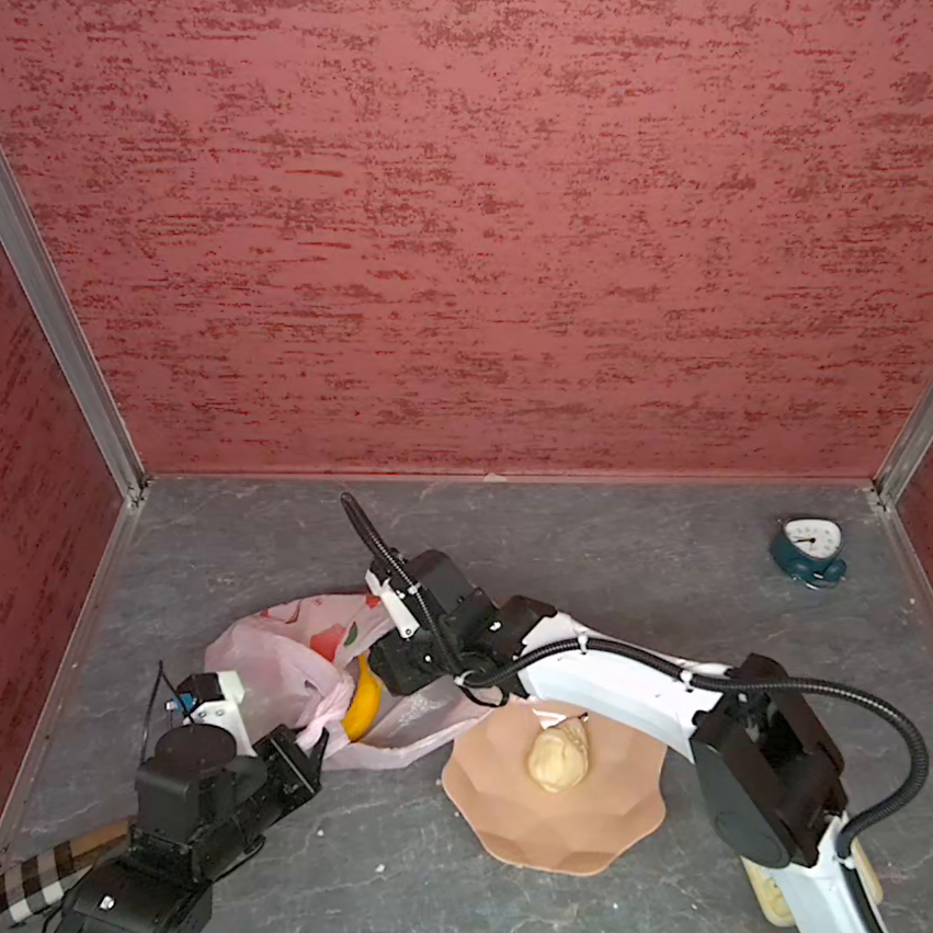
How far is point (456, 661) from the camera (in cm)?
70.7
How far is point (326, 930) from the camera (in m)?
0.826
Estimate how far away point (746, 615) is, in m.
1.085
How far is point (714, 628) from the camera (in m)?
1.079
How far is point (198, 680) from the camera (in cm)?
69.2
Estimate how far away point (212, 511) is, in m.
1.201
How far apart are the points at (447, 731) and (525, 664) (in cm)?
19.8
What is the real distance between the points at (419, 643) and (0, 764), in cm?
54.7
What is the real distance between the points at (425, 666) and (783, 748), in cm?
36.2
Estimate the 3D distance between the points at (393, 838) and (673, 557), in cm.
55.9
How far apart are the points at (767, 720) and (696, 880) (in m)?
0.346
